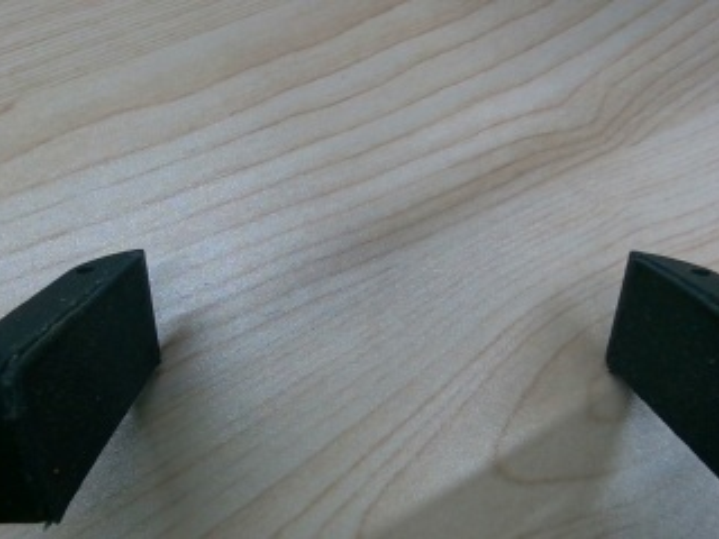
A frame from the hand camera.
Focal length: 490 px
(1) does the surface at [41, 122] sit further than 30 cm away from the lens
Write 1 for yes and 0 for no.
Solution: 0
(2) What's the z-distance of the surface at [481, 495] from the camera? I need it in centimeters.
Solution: 8.7
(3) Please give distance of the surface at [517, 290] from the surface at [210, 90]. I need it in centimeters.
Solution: 9.0
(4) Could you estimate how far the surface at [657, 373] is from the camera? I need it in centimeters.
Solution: 7.8
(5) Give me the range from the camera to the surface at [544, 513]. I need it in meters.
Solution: 0.087
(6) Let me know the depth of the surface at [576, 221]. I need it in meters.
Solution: 0.112
